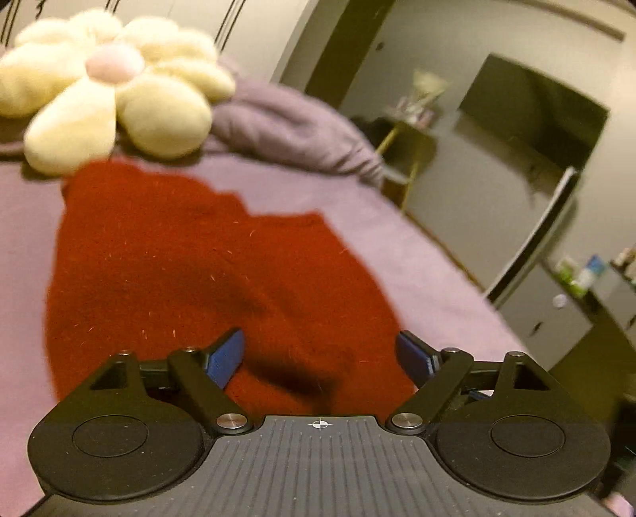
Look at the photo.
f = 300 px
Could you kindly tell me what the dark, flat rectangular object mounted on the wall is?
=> A television or screen
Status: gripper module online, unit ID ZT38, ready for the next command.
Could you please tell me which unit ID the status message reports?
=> ZT38
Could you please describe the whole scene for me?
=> A black and grey gripper is held over a bed with purple bedding, where a reddish-orange knitted item lies spread out in front of it. A pale yellow flower-shaped cushion sits further back on the bed. In the background there is a dark screen on a light wall, along with some furniture holding small items.
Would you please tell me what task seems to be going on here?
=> Handling or folding a garment
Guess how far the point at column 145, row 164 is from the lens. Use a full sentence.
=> Along the camera's viewing axis, the point at column 145, row 164 is 0.4 m out.
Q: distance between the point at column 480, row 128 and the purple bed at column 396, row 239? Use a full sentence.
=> The segment joining the point at column 480, row 128 and the purple bed at column 396, row 239 has a length of 1.7 m.
